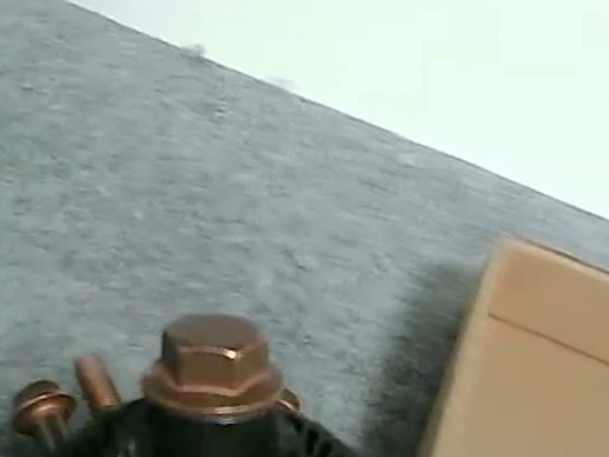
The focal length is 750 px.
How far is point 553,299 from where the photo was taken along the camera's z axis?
0.322 m

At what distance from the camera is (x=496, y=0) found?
410 mm

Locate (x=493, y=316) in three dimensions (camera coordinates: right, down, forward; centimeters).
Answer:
(8.2, 3.9, 33.4)

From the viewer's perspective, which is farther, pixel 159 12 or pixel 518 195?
pixel 159 12

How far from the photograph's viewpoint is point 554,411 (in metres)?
0.297

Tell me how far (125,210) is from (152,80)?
0.134m

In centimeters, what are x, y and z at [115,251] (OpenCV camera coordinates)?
(-7.9, 0.9, 31.0)

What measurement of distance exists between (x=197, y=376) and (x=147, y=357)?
0.162m

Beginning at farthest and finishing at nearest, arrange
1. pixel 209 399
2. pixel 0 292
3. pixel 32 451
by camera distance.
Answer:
pixel 0 292, pixel 32 451, pixel 209 399

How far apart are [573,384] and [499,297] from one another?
46mm

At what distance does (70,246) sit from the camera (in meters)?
0.306

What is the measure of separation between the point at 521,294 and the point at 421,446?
0.322ft

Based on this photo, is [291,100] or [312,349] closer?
[312,349]

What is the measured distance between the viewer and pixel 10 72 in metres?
0.408

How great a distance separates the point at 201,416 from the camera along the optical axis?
108 millimetres

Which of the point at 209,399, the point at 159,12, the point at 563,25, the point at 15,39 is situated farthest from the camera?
the point at 159,12

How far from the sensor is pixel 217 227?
1.123 ft

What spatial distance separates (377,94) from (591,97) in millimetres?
116

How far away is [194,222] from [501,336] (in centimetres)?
14.3

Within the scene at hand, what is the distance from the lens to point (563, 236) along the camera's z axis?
0.415 metres

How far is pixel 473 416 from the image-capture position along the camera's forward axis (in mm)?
283

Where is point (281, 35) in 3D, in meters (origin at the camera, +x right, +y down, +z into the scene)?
(-0.014, -0.115, 0.462)

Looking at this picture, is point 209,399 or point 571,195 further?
point 571,195
